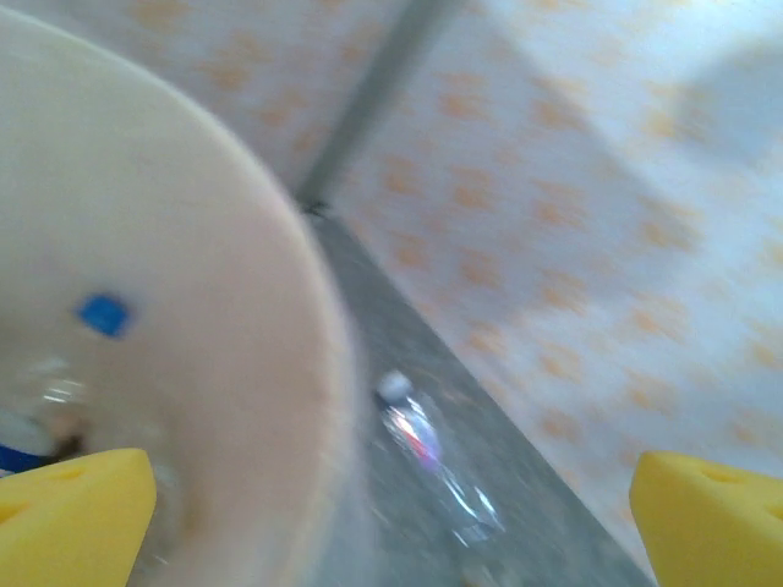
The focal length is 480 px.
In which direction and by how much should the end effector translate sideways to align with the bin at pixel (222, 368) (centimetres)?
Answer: left by 9.2 centimetres
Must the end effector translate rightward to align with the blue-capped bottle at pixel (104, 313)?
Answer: no
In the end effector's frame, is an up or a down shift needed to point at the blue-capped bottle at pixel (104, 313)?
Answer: down
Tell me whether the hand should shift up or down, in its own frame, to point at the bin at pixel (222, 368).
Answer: down
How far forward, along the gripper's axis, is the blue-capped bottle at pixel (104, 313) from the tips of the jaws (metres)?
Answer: 0.197 metres
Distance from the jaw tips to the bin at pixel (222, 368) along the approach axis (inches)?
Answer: 5.7 inches
